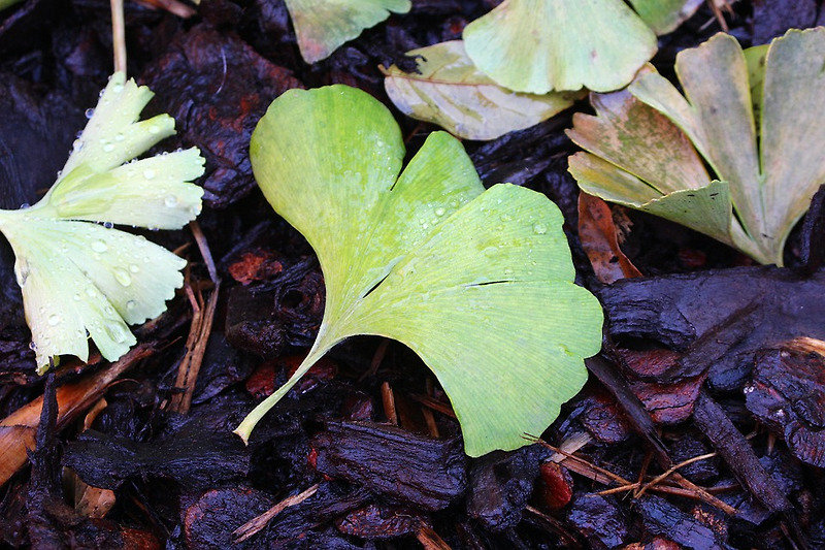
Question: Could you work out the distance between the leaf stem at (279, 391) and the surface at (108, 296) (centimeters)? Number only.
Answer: 3.7

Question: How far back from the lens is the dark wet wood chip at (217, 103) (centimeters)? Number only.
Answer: 17.4

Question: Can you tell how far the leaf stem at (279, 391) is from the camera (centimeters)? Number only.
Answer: 14.8

